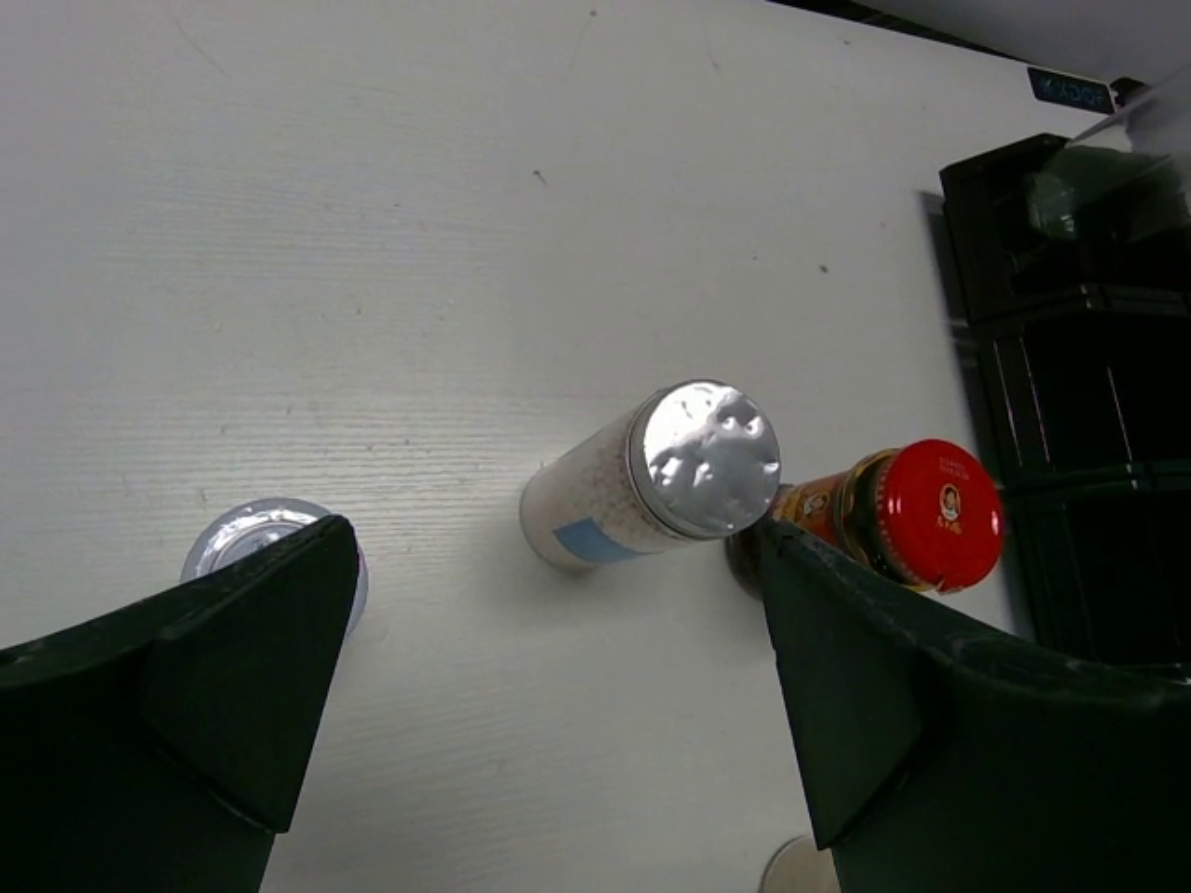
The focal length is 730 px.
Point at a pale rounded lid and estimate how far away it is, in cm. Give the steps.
Pixel: (704, 464)
Endpoints: (670, 390), (740, 530)
Span in pixels = √((740 - 670)² + (530 - 390)²) = 157 px
Physical span ≈ 5.6 cm
Distance = focal length · physical span / span in pixels = 730 · 5.6 / 157 = 26.0 cm
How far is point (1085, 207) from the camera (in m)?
0.517
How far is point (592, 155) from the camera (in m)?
0.455
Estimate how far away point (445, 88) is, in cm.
42.8
